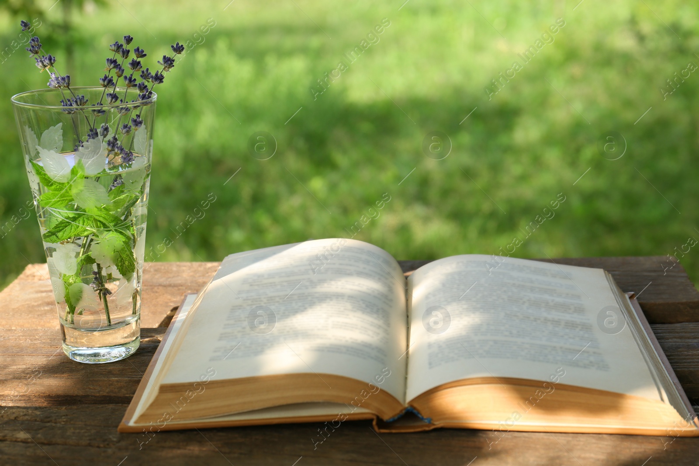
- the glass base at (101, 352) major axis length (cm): 4.2
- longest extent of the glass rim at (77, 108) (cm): 8.1
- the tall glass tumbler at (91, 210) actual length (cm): 15.3
